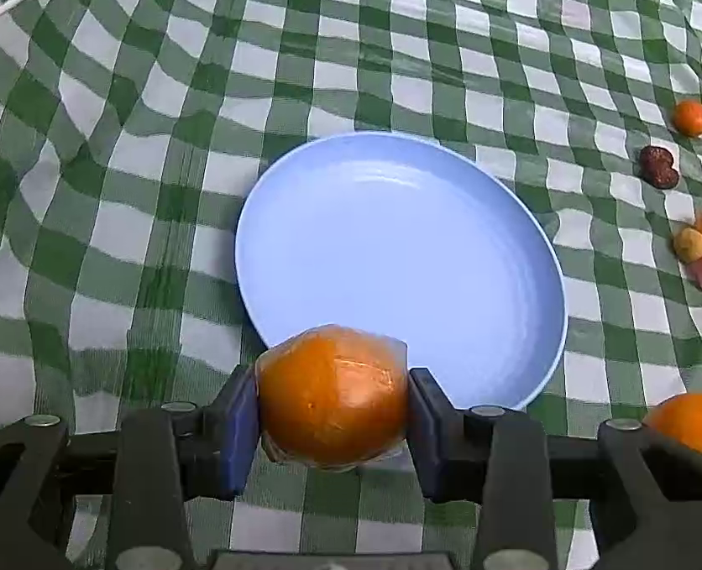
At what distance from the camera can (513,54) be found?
51.3 centimetres

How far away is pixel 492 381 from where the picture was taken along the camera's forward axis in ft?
1.11

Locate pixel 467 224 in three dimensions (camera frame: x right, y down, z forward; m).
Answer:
(0.075, -0.038, 0.395)

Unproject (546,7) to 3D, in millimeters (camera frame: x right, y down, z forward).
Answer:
(197, -273, 557)

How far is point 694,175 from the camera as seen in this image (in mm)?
500

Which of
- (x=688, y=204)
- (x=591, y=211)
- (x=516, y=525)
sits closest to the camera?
(x=516, y=525)

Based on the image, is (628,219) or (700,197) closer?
(628,219)

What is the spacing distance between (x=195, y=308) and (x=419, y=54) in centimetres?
29.2

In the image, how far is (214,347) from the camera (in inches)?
12.04

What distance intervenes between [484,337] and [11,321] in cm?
25.1

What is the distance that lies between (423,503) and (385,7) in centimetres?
40.2

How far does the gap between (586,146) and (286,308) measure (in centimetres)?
29.9

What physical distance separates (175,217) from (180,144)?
5.3 centimetres

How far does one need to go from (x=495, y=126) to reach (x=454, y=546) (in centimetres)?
31.3

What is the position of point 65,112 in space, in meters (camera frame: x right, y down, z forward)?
(-0.149, -0.088, 0.293)

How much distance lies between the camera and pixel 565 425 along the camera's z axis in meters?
0.34

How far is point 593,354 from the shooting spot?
373mm

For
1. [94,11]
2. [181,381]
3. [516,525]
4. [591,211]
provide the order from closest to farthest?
[516,525]
[181,381]
[94,11]
[591,211]

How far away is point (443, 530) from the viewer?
29.5 cm

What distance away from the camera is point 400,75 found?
0.46 m

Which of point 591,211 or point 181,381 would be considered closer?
point 181,381

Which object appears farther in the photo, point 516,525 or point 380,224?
point 380,224

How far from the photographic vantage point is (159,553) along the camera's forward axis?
0.06 metres
